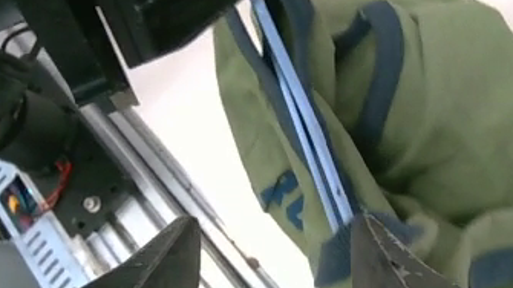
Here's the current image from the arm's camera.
To line up with the gripper, the navy trim strap at pixel (x=498, y=268) must be moved to the left in this image.
Direction to move the gripper sideways, away from the green cloth at pixel (x=501, y=163): left.
